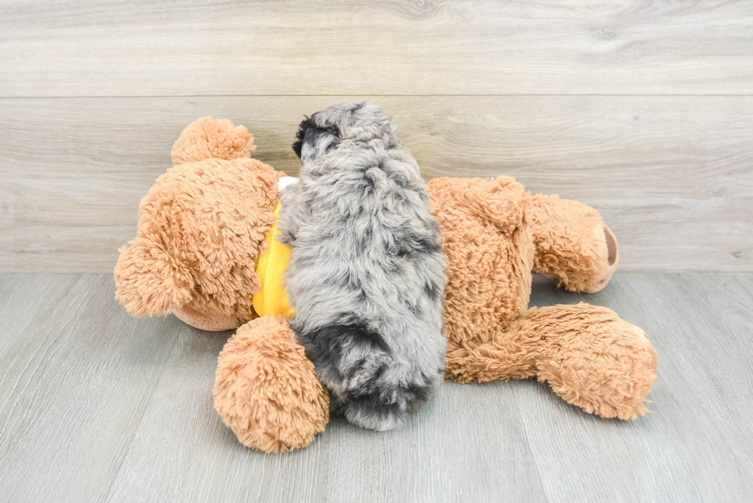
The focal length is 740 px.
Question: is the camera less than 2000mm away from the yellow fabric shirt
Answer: Yep.

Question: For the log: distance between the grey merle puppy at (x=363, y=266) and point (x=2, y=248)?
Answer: 483mm.

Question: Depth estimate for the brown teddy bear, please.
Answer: 672mm.

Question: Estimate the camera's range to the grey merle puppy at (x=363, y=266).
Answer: 608mm.

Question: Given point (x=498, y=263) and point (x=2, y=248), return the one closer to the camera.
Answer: Point (x=498, y=263).

